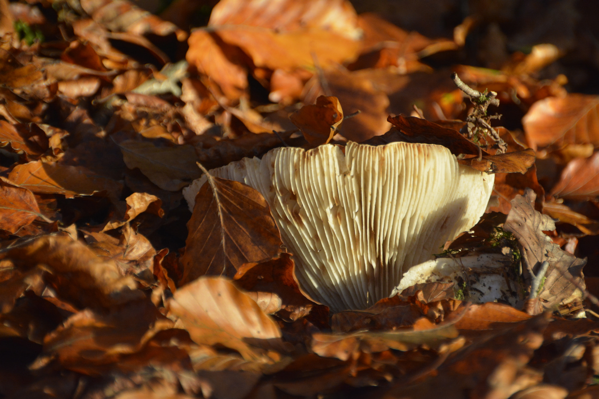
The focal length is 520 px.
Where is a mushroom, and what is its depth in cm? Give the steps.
Pixel: (360, 211)
Edges: (190, 209), (485, 209)
Apparent size = 485 − 190 = 295 px
Actual size ≈ 14.0 cm
Distance from the camera = focal length × actual size / apparent size = 520 × 14.0 / 295 = 24.7 cm
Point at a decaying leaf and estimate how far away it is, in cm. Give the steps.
Pixel: (544, 250)
Edges: (514, 198), (569, 301)
Apparent size = √((569 − 514)² + (301 − 198)²) = 117 px
Actual size ≈ 5.5 cm
Distance from the camera = focal length × actual size / apparent size = 520 × 5.5 / 117 = 24.4 cm
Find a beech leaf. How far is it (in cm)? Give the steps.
Pixel: (228, 231)
Edges: (181, 285), (258, 192)
Apparent size = √((258 − 181)² + (285 − 192)²) = 121 px
Actual size ≈ 5.8 cm
Distance from the camera = focal length × actual size / apparent size = 520 × 5.8 / 121 = 24.9 cm
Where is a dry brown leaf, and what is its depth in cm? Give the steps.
Pixel: (383, 340)
Edges: (311, 347), (457, 332)
Apparent size = √((457 − 311)² + (347 − 332)²) = 147 px
Actual size ≈ 5.4 cm
Distance from the camera = focal length × actual size / apparent size = 520 × 5.4 / 147 = 19.1 cm
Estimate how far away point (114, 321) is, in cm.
19.4
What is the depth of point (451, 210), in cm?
24.9
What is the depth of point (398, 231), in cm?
25.4
